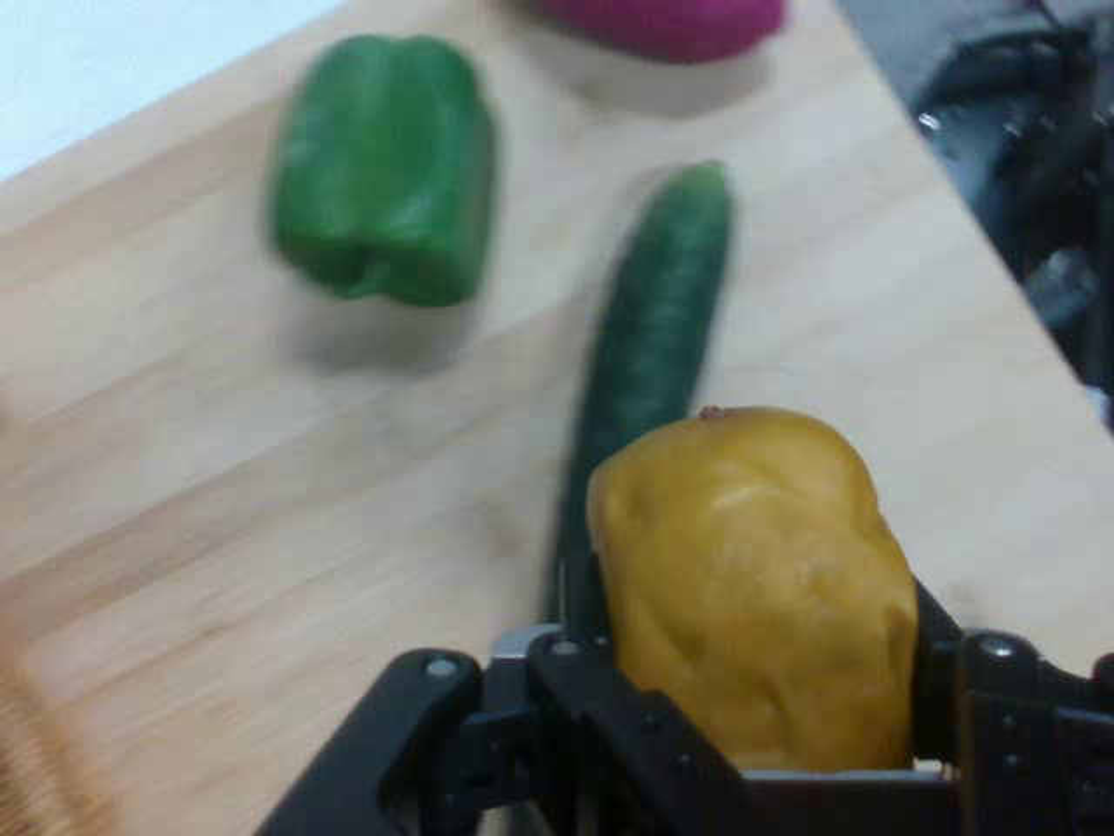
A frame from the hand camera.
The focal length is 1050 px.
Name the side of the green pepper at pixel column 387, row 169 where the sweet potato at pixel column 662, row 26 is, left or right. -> Right
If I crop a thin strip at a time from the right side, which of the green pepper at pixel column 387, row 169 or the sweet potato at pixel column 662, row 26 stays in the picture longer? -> The green pepper
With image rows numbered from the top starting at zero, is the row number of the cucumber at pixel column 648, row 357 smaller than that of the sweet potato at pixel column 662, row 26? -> No
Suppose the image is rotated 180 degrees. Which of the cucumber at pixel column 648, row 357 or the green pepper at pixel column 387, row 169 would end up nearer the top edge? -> The cucumber
